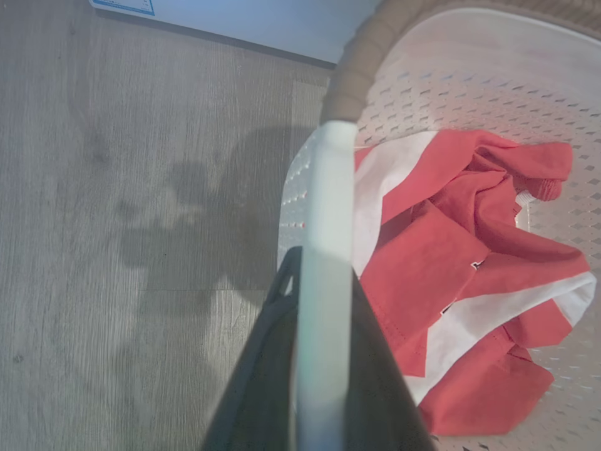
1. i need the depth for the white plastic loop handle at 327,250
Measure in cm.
7.0
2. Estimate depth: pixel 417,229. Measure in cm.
18.5
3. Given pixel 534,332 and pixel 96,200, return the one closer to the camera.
pixel 534,332
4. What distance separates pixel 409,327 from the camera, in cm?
17.6
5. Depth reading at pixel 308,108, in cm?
45.7
